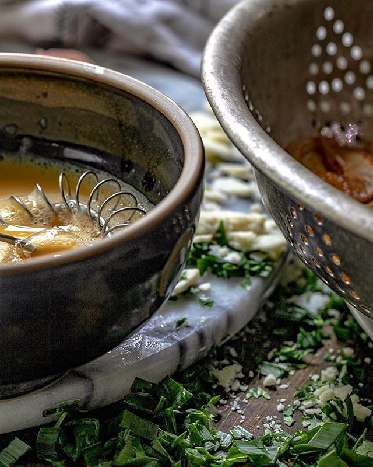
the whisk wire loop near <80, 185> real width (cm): 1
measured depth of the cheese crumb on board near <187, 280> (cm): 58
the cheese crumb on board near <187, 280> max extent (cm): 2
